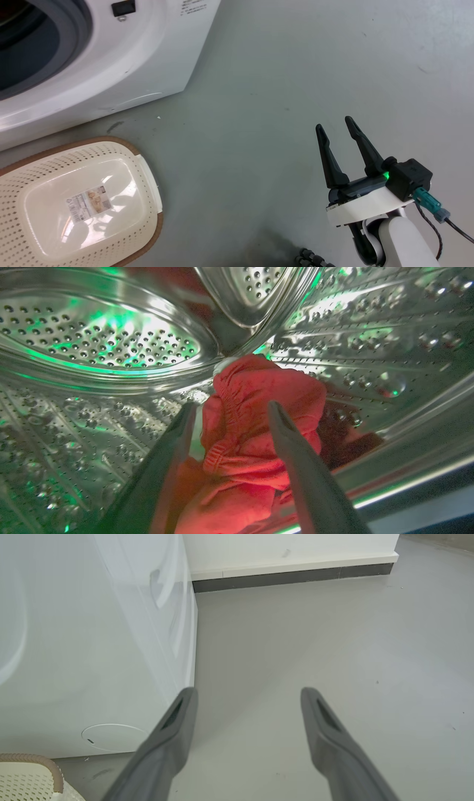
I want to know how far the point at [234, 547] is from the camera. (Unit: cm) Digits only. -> 84.6
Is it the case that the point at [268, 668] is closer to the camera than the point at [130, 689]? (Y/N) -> N
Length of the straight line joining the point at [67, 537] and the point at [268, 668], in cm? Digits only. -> 52.3
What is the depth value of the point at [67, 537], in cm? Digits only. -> 21.9
